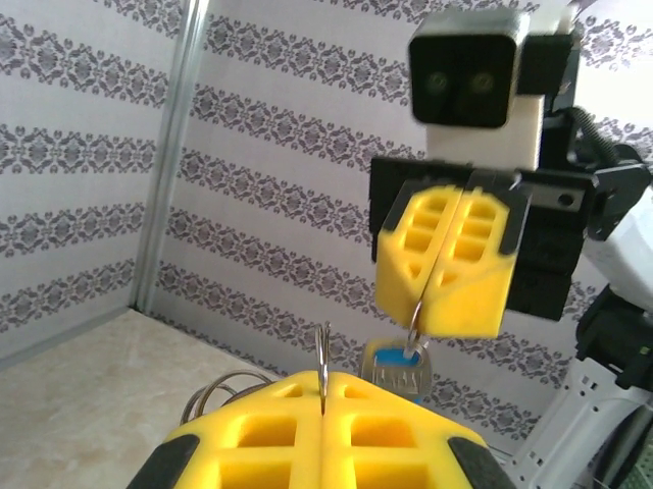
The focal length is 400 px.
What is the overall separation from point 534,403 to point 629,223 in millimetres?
582

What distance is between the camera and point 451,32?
0.154m

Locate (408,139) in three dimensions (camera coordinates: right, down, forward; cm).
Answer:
(16.2, -19.8, 73.0)

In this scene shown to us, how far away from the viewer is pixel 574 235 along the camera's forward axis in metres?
0.182

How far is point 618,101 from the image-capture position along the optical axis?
2.077 ft

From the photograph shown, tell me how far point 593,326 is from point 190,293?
0.778m

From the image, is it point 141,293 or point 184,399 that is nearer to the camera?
point 184,399

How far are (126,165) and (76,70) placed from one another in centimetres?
20.2

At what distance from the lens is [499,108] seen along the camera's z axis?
0.166 meters

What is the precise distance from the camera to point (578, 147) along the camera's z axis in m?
0.258

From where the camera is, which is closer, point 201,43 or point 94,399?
point 94,399

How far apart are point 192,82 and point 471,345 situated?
77.0 cm

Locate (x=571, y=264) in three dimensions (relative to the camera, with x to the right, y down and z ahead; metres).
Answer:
(0.115, 0.008, 0.181)

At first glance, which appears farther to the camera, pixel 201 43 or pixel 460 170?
pixel 201 43

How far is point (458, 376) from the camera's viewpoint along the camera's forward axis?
78.6 cm

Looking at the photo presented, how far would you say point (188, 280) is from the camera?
0.925m

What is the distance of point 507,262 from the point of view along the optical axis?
0.138 metres

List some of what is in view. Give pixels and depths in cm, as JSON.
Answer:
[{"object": "key", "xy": [397, 365], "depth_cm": 14.7}]
